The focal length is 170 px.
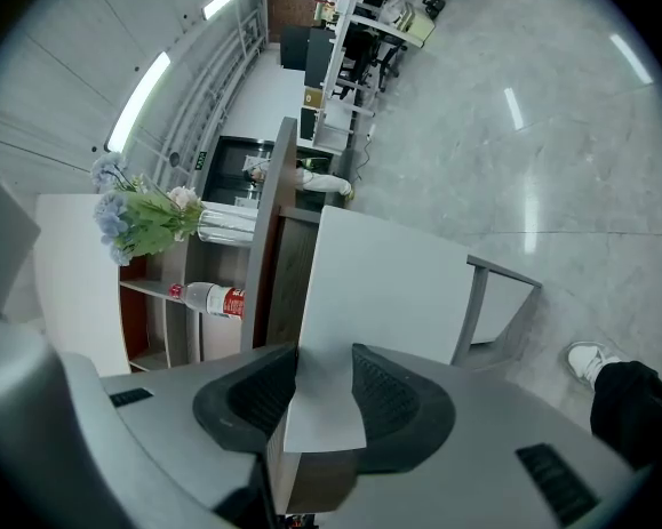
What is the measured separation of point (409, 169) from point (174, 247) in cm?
147.0

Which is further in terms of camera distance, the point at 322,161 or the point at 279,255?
the point at 322,161

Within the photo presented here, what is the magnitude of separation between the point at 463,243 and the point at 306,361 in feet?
2.71

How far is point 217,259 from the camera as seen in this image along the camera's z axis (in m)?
0.53

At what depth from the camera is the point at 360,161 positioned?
2327mm

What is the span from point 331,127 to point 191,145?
8.695 ft

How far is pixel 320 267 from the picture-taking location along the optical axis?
102 mm

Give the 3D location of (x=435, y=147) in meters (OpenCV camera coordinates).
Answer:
(0.653, -0.715, 0.853)

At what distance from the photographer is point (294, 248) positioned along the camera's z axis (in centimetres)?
18.4

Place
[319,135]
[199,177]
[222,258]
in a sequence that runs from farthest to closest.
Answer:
[319,135], [199,177], [222,258]

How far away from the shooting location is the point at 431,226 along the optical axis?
0.87 metres

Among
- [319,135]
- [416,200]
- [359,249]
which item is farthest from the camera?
[319,135]

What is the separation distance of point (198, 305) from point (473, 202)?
100.6 centimetres

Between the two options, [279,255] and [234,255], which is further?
[234,255]

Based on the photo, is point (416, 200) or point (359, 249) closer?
point (359, 249)

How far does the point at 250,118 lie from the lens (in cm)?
267.3

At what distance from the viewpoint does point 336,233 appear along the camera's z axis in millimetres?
102

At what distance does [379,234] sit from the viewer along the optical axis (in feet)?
0.34

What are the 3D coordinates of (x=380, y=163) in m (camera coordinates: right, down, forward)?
(0.539, -1.081, 1.665)

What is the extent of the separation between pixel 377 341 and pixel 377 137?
2.38 m

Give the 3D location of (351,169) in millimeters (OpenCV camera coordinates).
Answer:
(371, -1658, 2769)

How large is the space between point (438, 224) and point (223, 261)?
100.3cm

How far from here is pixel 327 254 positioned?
10.2cm
